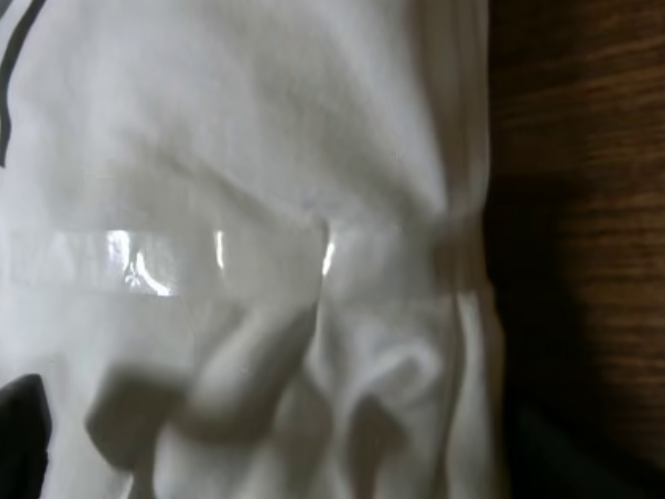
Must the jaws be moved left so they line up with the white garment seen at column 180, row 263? yes
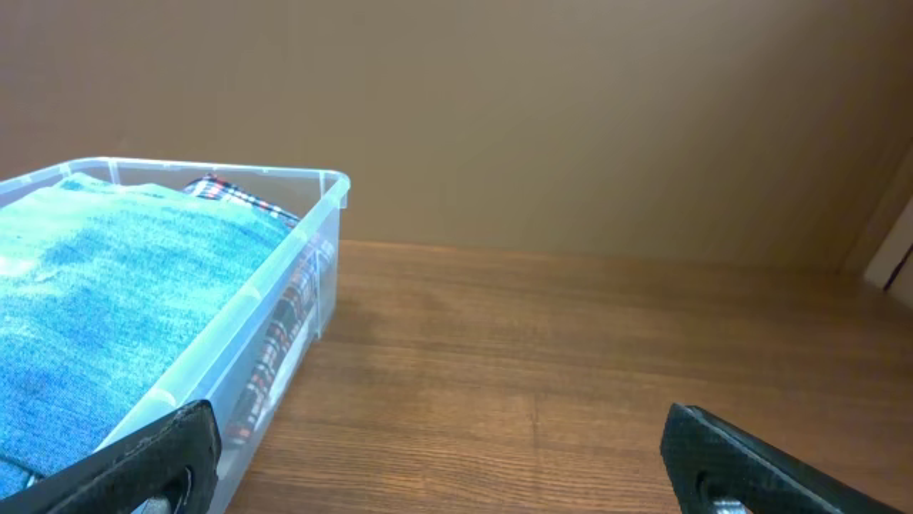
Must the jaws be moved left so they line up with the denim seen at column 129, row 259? yes
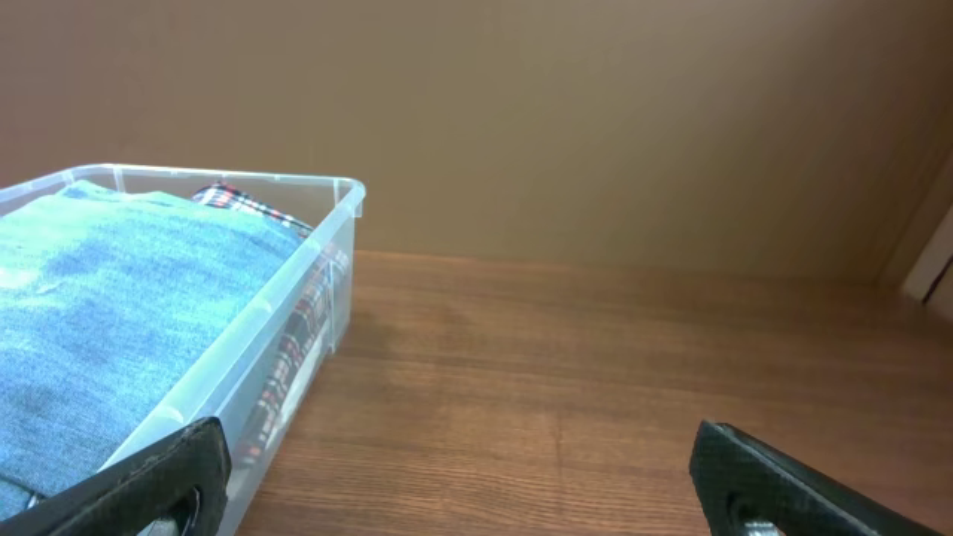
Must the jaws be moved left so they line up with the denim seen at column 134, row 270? yes
